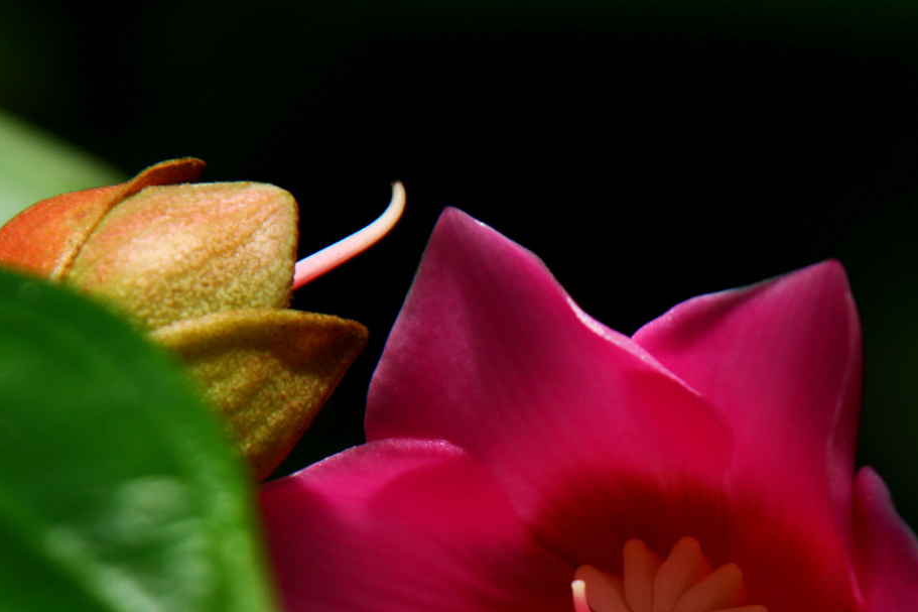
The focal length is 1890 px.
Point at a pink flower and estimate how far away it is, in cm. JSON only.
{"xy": [579, 503], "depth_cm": 16.4}
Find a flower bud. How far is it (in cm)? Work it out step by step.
Location: (200, 289)
Edge pixels: (62, 195), (334, 387)
Apparent span = √((334 - 62)² + (387 - 195)²) = 333 px
Real span ≈ 2.5 cm
Distance = focal length · real span / apparent span = 1890 · 2.5 / 333 = 14.2 cm
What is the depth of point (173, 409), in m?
0.104
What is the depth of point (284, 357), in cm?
14.1
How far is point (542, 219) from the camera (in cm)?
22.5
